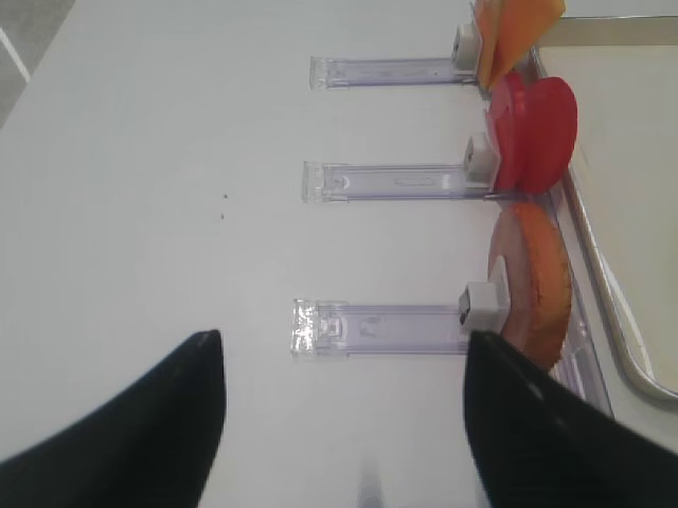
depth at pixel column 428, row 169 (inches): 16.5
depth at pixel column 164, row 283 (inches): 14.5
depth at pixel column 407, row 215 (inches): 15.5
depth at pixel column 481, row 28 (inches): 18.2
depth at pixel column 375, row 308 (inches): 13.7
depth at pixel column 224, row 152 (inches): 17.4
